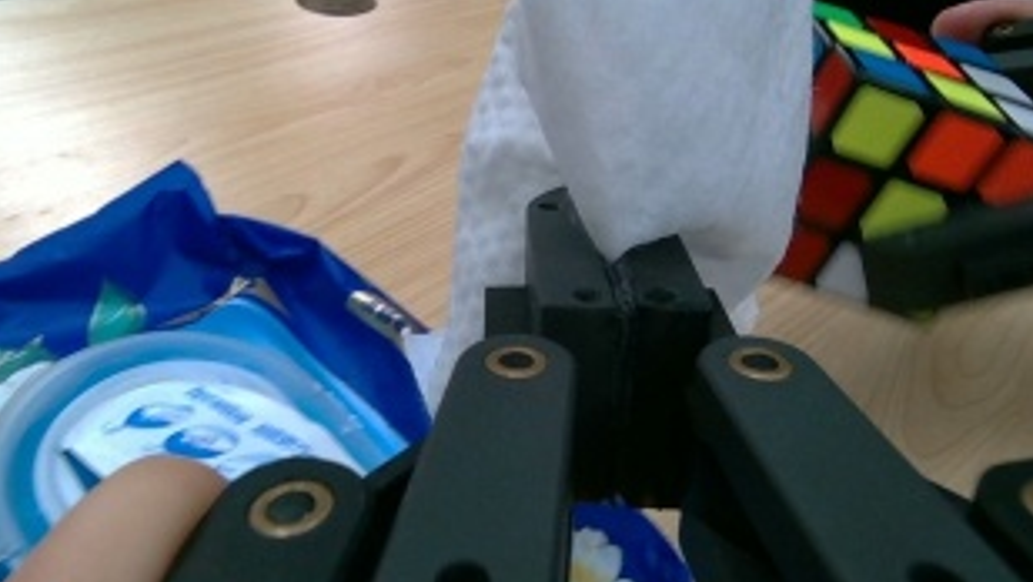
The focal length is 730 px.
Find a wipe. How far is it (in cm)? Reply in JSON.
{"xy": [643, 95], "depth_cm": 9.5}
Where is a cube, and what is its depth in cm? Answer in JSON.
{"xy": [934, 142], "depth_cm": 17.9}
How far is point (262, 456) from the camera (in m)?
0.150
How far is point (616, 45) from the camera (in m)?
0.093
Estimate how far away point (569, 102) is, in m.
0.099
